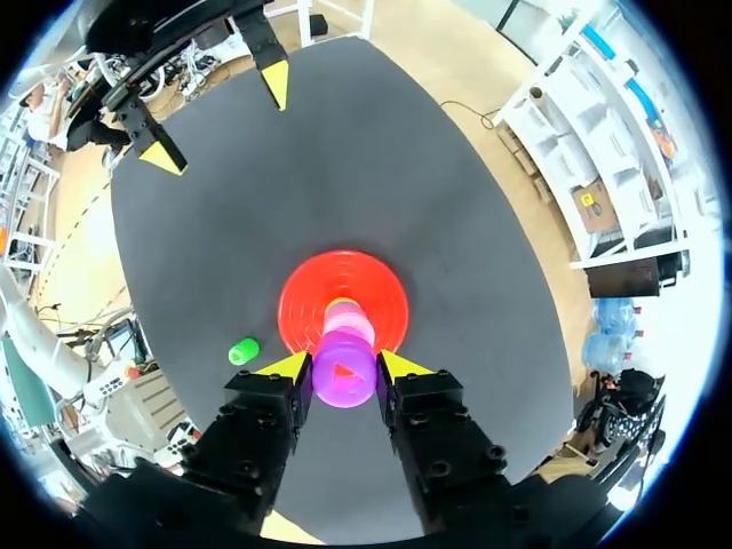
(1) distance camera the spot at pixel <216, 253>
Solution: 317 millimeters
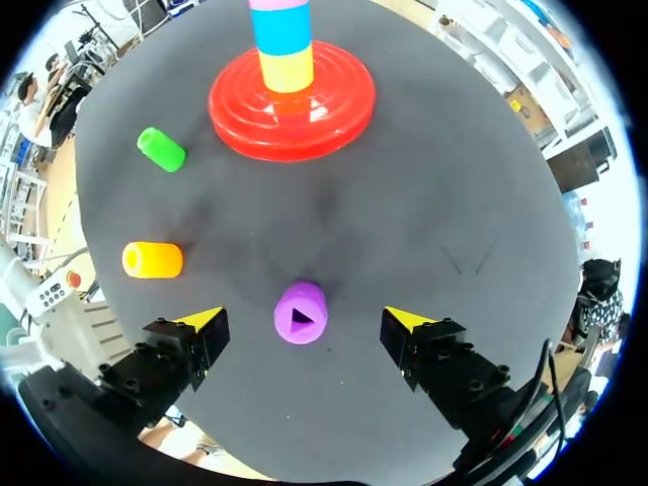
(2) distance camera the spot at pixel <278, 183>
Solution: 177 millimeters
